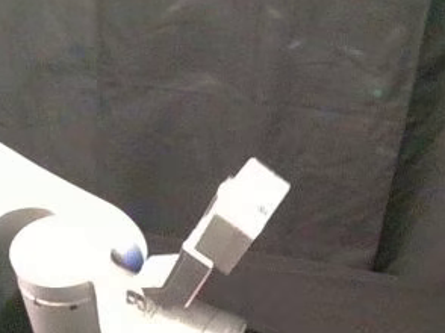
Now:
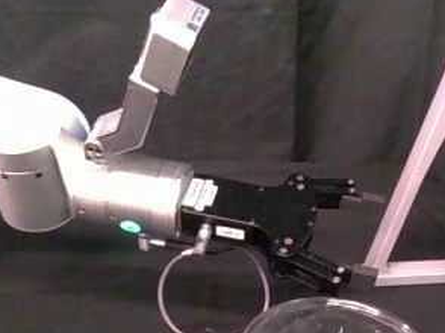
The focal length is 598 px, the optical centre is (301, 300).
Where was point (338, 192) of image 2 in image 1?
out of view
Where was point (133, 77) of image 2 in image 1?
[187, 247]
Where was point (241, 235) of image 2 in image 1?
out of view
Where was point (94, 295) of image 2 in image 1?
out of view
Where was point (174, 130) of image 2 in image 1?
hidden
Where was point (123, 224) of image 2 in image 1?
out of view
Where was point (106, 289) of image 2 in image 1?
out of view
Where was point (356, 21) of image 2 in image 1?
out of view
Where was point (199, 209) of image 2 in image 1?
out of view
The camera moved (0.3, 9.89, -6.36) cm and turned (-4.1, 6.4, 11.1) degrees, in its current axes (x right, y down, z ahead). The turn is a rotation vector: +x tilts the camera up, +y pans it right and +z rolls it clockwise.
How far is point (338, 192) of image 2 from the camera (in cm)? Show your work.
Match in image 1: out of view, so can't triangulate
Depth ≈ 47.4 cm
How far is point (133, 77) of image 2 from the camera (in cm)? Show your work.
Match in image 1: (187, 247)
Lens distortion: small
Without the rotation = (187, 247) rotated by (4.1, -6.4, -11.1) degrees = (102, 232)
Shift in y = 232 − 77 = 155 px
Pixels from centre = 232 − 300 = -68 px
Depth = (focal length × move down − pixels from centre × move ahead) ÷ shift = (598 × 9.89 − (-68) × (-6.36)) ÷ 155 = (5914.22 − 432.48) ÷ 155 = 5481.74 ÷ 155 = 35.4 cm
